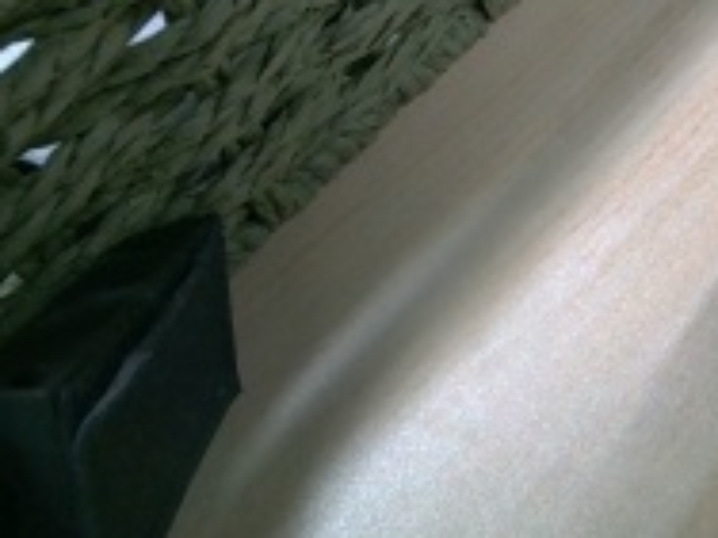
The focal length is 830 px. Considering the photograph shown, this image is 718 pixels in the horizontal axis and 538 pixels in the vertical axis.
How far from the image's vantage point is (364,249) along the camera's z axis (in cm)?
10.6

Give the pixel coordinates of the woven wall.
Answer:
(32, 40)

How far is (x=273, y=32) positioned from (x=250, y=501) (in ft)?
0.170

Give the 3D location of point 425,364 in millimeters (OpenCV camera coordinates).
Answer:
(9, 12, 106)

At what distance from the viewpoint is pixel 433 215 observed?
0.113 metres

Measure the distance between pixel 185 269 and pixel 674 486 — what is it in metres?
0.061

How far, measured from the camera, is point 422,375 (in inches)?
4.13

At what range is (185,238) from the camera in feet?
0.281

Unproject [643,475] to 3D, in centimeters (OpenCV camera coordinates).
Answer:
(3.4, 2.5, 9.7)

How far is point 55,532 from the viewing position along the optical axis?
67mm

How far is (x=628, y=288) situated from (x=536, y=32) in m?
0.039

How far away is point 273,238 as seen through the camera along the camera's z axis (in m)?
0.102

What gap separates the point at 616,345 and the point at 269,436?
0.145 ft

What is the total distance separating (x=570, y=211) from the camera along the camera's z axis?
11.2cm

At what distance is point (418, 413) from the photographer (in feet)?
0.338
